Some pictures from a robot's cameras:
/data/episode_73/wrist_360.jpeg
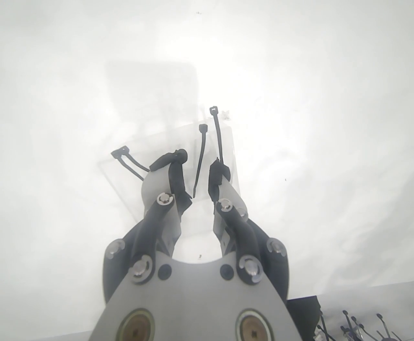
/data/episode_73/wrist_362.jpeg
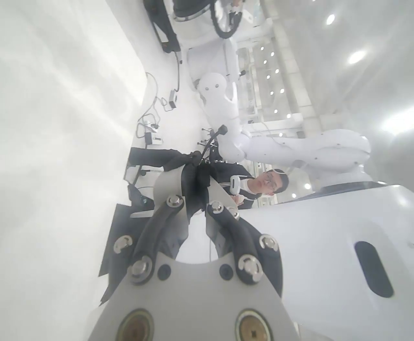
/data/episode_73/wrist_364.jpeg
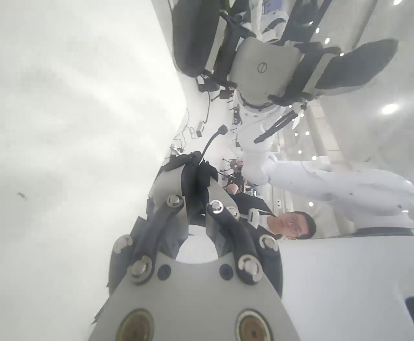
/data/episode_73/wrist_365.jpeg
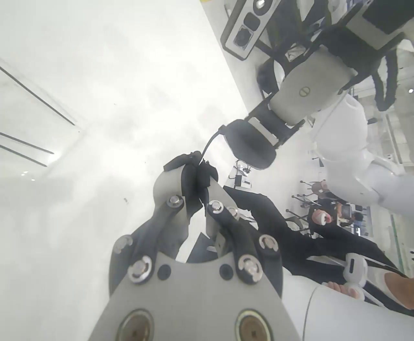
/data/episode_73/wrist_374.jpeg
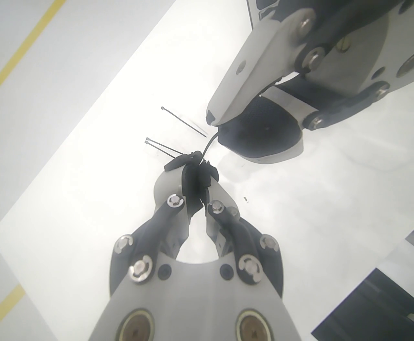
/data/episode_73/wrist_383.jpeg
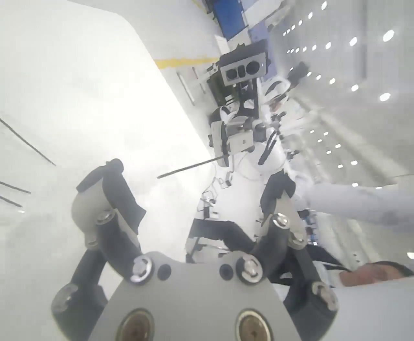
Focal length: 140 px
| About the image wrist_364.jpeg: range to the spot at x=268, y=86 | 14.0 centimetres |
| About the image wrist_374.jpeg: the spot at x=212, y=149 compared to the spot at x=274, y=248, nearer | the spot at x=274, y=248 |
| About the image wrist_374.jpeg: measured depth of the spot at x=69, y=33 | 117.0 centimetres |
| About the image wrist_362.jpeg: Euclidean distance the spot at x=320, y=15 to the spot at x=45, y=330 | 624.4 centimetres |
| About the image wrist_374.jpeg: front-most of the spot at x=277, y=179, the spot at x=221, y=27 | the spot at x=277, y=179 |
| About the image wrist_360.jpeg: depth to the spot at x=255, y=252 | 6.6 centimetres |
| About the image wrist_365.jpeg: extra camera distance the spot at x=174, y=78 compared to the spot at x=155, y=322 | 29.0 centimetres |
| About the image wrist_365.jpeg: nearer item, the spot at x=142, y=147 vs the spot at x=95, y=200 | the spot at x=95, y=200 |
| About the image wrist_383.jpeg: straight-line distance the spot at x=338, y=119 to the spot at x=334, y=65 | 179.0 centimetres |
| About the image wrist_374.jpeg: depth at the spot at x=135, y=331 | 4.4 centimetres |
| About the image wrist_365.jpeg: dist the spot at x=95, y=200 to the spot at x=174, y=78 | 30.1 centimetres |
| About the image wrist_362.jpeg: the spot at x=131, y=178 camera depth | 135.6 centimetres |
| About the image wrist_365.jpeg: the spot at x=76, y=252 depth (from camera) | 21.0 centimetres |
